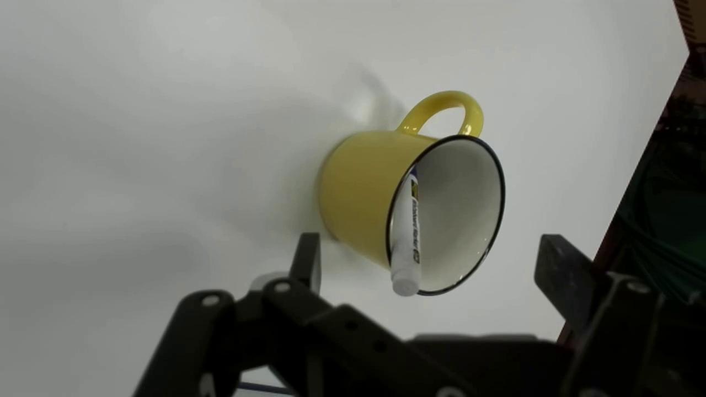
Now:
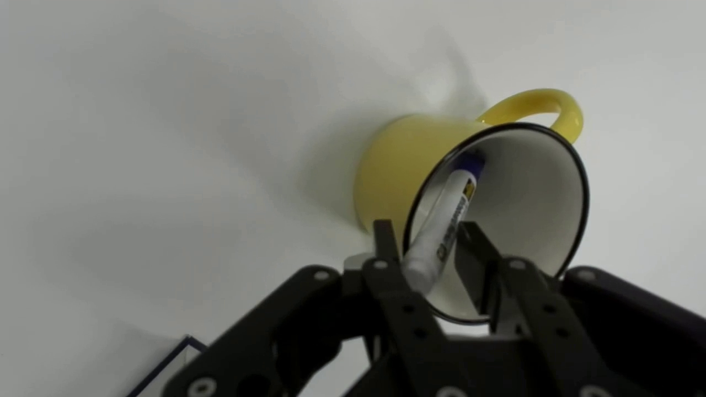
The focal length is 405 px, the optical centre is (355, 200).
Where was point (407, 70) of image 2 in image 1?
[334, 102]
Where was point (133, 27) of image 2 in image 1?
[95, 146]
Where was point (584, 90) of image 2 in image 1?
[471, 69]
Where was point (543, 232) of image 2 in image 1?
[476, 202]
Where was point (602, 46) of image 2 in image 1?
[474, 31]
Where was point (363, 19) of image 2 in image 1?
[288, 73]
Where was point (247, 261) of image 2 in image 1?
hidden
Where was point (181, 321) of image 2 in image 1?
hidden
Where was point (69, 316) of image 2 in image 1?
out of view
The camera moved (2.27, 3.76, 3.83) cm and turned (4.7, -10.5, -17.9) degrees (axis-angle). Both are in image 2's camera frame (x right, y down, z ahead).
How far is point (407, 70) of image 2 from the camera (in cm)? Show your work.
Same point in image 1: (334, 102)
Lens distortion: small
Corrected for the turn = (334, 102) rotated by (-4.7, 10.5, 17.9) degrees = (433, 145)
Parallax in y = 145 − 70 = 75 px
Pixels from centre = 145 − 200 = -55 px
Depth = (focal length × move down − pixels from centre × move ahead) / parallax = (405 × 3.76 − (-55) × 3.83) / 75 = (1522.8 − (-210.65)) / 75 = 1733.45 / 75 = 23.1 cm
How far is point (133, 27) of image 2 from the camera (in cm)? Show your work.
Same point in image 1: (95, 146)
Lens distortion: small
Corrected for the turn = (95, 146) rotated by (-4.7, 10.5, 17.9) degrees = (212, 124)
Parallax in y = 124 − 27 = 97 px
Pixels from centre = 124 − 200 = -76 px
Depth = (focal length × move down − pixels from centre × move ahead) / parallax = (405 × 3.76 − (-76) × 3.83) / 97 = (1522.8 − (-291.08)) / 97 = 1813.88 / 97 = 18.7 cm
